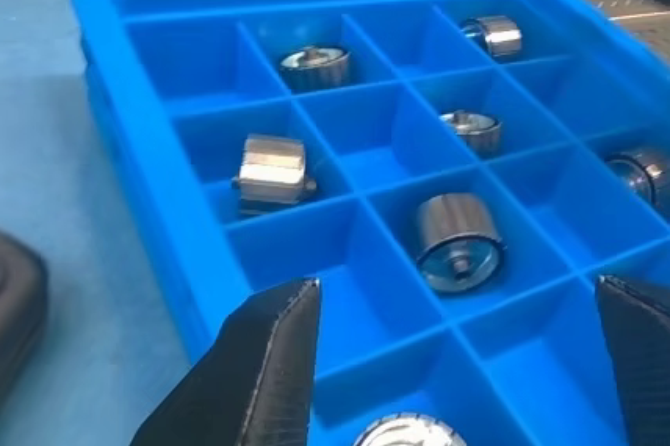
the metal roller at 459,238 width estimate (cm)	3
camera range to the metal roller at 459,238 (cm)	22
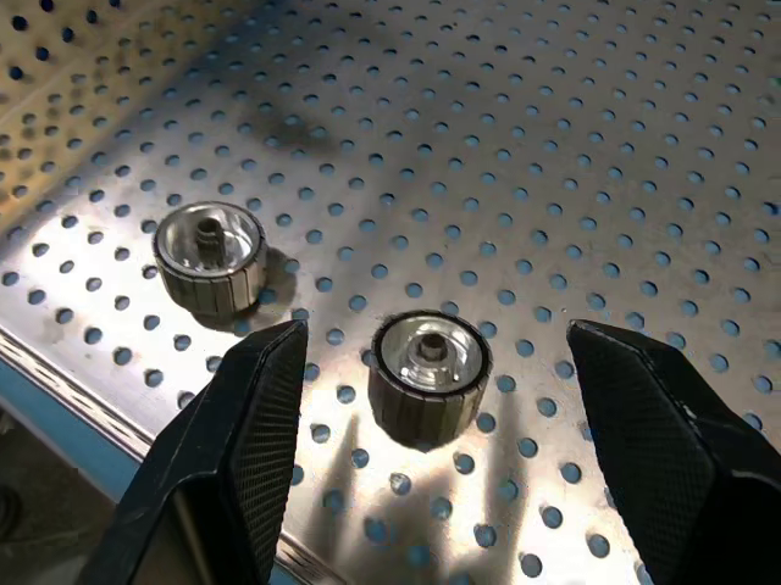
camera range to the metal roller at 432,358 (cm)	14
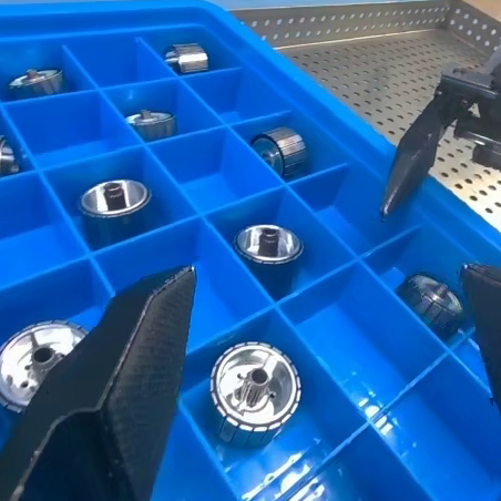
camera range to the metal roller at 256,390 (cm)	16
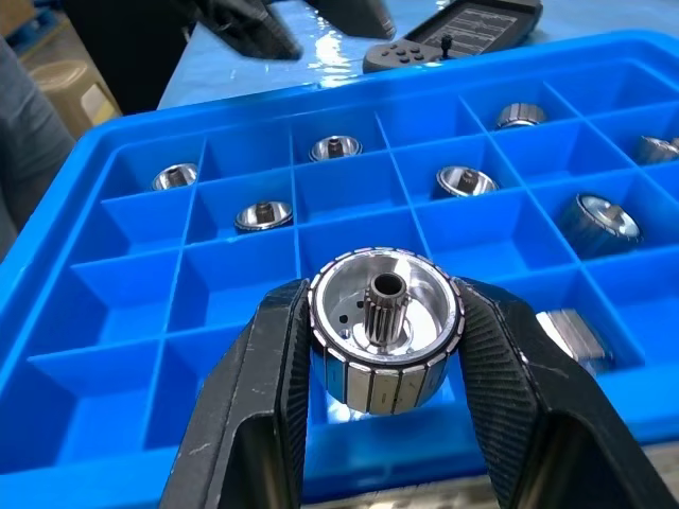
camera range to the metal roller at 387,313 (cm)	8
